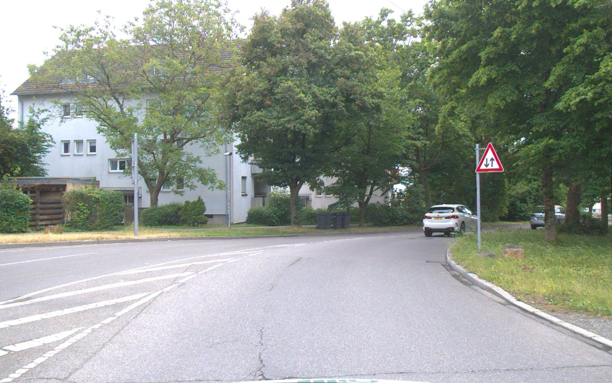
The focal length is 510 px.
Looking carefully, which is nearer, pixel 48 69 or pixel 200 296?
pixel 200 296

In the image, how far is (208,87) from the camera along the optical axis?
1374 inches

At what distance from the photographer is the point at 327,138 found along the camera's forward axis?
92.6 feet

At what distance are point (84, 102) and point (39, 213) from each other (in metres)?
9.09

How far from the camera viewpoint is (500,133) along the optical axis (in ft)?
49.1

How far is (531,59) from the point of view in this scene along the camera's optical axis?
1413cm

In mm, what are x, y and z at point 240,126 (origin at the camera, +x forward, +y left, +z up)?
(29334, 4028, 3341)

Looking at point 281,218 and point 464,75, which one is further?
point 281,218

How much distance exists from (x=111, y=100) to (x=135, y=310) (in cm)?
2903

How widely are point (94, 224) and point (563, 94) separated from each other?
2200 cm

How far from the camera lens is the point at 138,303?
695 centimetres

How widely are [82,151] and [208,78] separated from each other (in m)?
14.9

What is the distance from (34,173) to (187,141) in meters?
9.23

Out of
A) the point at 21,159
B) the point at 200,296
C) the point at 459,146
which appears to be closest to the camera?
the point at 200,296

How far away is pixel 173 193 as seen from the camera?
38.4 m

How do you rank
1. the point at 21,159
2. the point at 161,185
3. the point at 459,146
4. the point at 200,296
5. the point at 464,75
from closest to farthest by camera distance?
1. the point at 200,296
2. the point at 464,75
3. the point at 21,159
4. the point at 161,185
5. the point at 459,146

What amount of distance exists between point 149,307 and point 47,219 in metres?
23.2

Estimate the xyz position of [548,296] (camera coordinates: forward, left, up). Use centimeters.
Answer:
(781, -361, -157)

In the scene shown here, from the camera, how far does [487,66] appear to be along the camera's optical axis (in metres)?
15.0

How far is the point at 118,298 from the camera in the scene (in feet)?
23.8

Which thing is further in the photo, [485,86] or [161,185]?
[161,185]

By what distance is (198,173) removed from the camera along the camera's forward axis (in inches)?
1223

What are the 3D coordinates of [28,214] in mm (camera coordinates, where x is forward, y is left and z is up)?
(23258, 12775, -1138)
